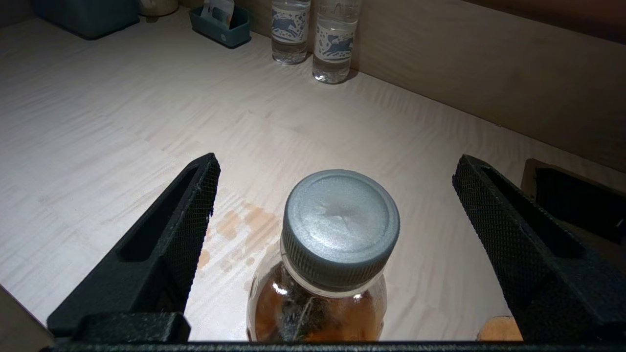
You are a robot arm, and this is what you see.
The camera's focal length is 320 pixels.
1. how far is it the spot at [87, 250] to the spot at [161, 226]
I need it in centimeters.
29.5 centimeters
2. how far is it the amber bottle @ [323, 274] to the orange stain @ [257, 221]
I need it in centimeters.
27.3 centimeters
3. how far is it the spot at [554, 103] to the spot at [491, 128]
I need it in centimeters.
8.3 centimeters
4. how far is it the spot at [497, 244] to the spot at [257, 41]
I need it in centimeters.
61.3 centimeters
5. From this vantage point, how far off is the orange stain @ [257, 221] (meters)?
0.344 meters
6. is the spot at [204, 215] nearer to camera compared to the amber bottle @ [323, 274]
no
